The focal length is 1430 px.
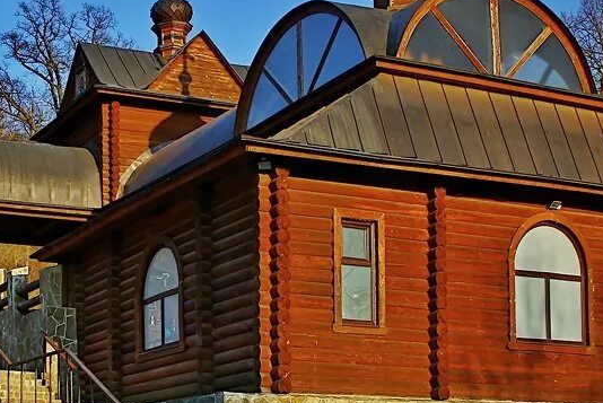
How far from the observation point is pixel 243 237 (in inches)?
700

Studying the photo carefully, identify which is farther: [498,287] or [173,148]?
[173,148]

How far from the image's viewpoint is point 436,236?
1838 centimetres

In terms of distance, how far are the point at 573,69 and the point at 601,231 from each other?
8.78ft

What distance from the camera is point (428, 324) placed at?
18256 mm

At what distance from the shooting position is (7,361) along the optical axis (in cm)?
2231

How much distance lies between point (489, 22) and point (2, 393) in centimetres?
972

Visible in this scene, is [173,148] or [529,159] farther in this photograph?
[173,148]

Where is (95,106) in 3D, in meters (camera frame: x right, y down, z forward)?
(-4.10, -1.88, 28.32)

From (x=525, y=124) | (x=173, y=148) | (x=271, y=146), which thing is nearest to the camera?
(x=271, y=146)

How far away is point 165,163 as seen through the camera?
25682 millimetres

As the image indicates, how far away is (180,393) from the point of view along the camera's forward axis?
1913cm

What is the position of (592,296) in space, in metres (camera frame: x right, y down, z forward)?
(3.91, 1.27, 19.51)

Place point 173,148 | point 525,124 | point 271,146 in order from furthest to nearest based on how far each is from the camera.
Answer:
1. point 173,148
2. point 525,124
3. point 271,146

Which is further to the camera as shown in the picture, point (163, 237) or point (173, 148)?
point (173, 148)

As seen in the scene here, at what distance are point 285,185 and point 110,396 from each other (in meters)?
3.39

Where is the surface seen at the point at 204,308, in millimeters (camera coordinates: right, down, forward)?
(-1256, 1392, 18673)

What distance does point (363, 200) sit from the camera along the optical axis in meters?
18.1

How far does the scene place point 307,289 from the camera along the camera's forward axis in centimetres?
1753

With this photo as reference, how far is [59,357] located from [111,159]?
5.65 m

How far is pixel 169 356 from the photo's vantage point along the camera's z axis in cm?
1949

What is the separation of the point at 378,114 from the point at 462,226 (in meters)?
1.82

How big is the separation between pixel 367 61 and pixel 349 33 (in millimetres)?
980
